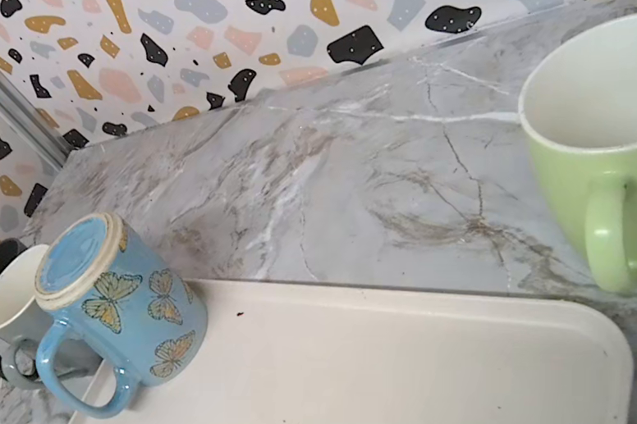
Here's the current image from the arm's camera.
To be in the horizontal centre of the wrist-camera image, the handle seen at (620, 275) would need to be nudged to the left.
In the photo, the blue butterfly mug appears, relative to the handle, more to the left.
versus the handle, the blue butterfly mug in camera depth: farther
